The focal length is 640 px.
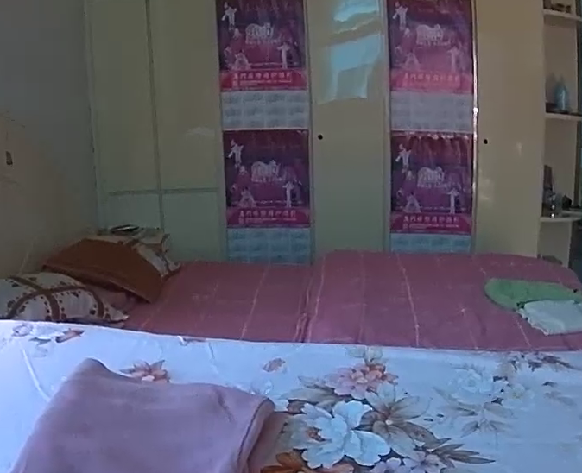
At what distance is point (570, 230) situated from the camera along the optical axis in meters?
3.248

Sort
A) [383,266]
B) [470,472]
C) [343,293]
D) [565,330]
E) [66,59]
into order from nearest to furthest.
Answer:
[470,472]
[565,330]
[343,293]
[383,266]
[66,59]

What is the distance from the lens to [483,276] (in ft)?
6.986

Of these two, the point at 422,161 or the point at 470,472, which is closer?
the point at 470,472

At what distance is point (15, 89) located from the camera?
214.8 centimetres

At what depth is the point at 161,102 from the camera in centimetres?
287.6

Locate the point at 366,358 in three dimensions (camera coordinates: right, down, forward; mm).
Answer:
(107, 168, 886)

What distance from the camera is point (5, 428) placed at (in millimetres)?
681

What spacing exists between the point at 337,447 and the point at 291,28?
241.6 cm

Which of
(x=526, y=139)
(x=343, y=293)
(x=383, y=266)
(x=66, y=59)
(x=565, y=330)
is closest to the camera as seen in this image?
(x=565, y=330)

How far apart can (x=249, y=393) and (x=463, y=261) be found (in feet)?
5.773

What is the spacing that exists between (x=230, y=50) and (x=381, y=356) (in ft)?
7.248

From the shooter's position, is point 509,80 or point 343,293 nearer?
point 343,293

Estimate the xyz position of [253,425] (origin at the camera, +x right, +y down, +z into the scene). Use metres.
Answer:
(-0.037, 0.193, 0.641)

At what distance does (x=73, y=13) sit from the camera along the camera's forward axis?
2.650 m

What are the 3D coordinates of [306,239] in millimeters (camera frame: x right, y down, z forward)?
(73, 13, 2979)

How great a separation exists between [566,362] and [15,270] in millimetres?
1747

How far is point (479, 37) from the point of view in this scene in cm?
276.1

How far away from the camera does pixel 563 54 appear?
3.030 meters

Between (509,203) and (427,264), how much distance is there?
880mm

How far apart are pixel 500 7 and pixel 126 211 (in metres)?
1.994

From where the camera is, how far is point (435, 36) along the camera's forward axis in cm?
276.7

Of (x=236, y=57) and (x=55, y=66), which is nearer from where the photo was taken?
(x=55, y=66)
